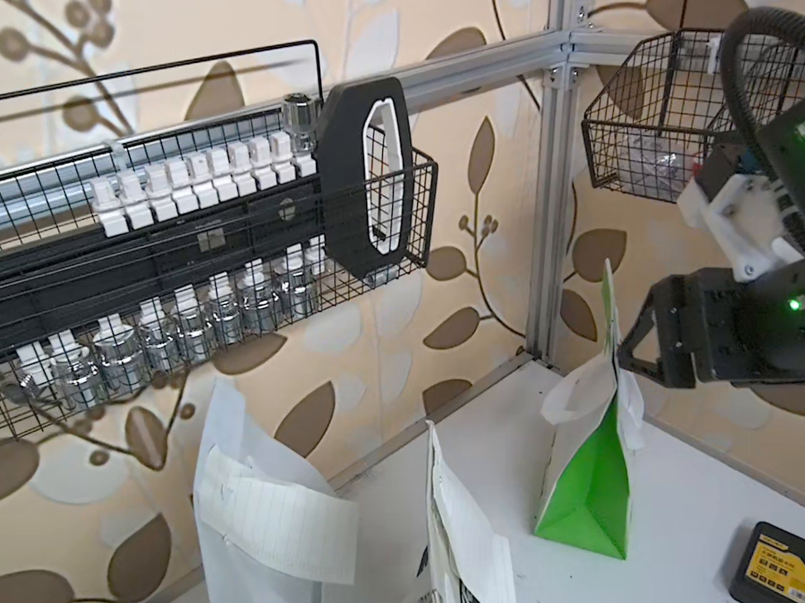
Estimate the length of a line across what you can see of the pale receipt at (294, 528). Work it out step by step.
Physical span: about 13.6 cm
Edges: (198, 489), (356, 553)
Apparent span = sqrt((356 - 198)^2 + (553 - 489)^2) = 170 px
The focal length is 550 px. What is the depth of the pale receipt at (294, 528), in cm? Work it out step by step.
Depth = focal length * physical span / apparent span = 550 * 13.6 / 170 = 44.0 cm
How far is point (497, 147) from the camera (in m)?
0.697
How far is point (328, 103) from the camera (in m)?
0.368
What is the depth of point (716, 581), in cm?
55.7
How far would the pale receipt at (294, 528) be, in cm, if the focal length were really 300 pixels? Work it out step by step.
Depth = focal length * physical span / apparent span = 300 * 13.6 / 170 = 24.0 cm
